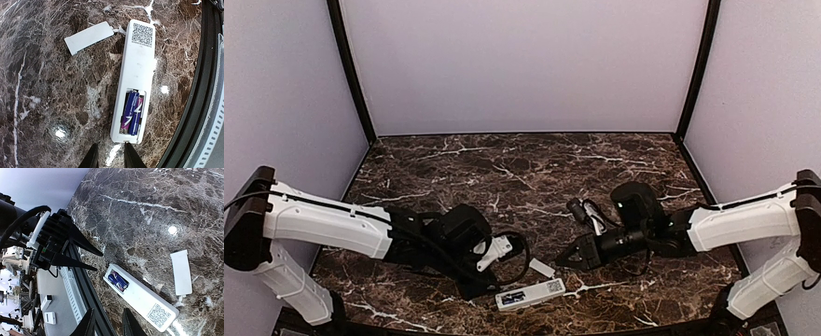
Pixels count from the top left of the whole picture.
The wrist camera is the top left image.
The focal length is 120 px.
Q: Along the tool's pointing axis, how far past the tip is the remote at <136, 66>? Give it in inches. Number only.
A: 2.5
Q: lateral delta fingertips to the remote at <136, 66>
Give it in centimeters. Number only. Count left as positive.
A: -2.7
